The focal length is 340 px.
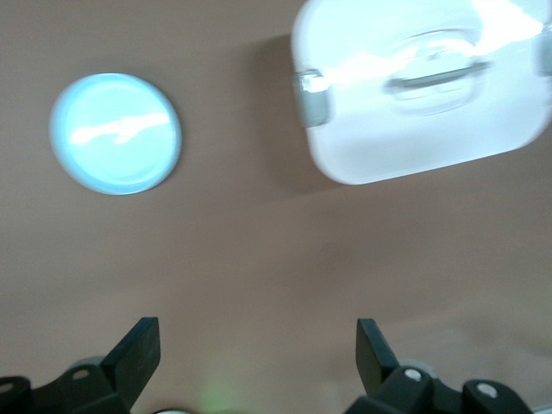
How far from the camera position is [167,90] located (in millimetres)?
527

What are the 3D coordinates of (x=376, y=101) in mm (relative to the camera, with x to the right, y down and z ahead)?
(122, -136, 414)

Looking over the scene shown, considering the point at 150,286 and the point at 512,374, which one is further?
the point at 512,374

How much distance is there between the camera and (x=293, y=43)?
20.91 inches

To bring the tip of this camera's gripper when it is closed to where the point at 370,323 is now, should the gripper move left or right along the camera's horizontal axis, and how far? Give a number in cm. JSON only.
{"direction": "right", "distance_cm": 4.9}

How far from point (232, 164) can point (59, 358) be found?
48.2 cm

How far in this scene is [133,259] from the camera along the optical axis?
0.584m

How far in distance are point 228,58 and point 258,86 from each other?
6.3cm

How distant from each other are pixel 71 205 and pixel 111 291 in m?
0.166

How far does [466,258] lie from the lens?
2.149 feet

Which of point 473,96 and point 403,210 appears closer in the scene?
point 473,96

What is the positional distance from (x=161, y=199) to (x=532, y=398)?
914 mm

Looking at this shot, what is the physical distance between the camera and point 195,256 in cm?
59.5

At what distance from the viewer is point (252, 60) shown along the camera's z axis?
0.530m

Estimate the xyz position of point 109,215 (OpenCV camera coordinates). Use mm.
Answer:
(-285, 8, 562)

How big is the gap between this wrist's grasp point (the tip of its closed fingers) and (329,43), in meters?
0.353

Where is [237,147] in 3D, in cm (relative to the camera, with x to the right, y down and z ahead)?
(-6.9, -10.6, 55.9)

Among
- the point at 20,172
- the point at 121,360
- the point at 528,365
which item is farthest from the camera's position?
the point at 528,365

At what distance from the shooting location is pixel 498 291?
2.233ft

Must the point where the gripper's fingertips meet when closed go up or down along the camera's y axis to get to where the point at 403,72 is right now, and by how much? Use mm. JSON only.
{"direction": "up", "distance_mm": 232}

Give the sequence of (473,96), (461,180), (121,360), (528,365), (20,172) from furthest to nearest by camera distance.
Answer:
1. (528,365)
2. (461,180)
3. (20,172)
4. (473,96)
5. (121,360)

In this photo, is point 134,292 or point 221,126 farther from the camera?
point 134,292

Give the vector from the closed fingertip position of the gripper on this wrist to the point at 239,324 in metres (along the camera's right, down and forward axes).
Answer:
(-0.065, 0.155, 0.471)

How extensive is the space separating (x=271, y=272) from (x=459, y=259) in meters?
0.371

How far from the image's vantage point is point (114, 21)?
497mm

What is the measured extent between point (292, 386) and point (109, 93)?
637mm

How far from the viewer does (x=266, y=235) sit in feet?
1.970
